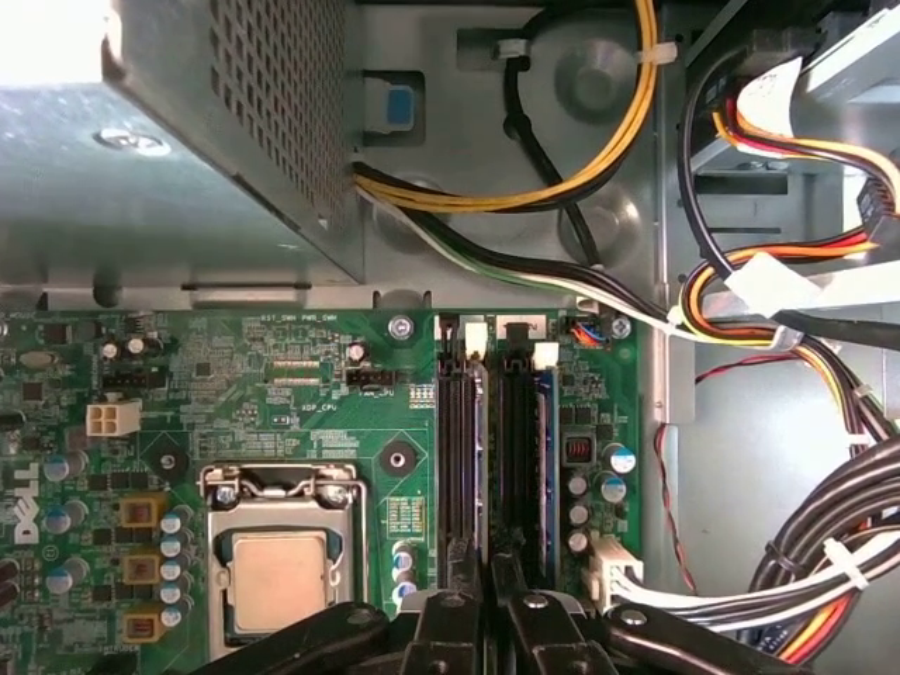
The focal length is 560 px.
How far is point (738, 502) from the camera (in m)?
0.202
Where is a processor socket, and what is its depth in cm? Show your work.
Position in the image: (276, 575)
Edge pixels: (208, 562), (354, 553)
Span in pixels = √((354 - 208)² + (562 - 553)²) = 146 px
Actual span ≈ 4.6 cm
Depth = focal length × actual span / span in pixels = 560 × 4.6 / 146 = 17.6 cm
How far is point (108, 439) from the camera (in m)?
0.180
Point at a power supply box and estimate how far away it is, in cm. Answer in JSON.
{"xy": [184, 127], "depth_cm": 5.4}
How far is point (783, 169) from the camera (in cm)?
18.4
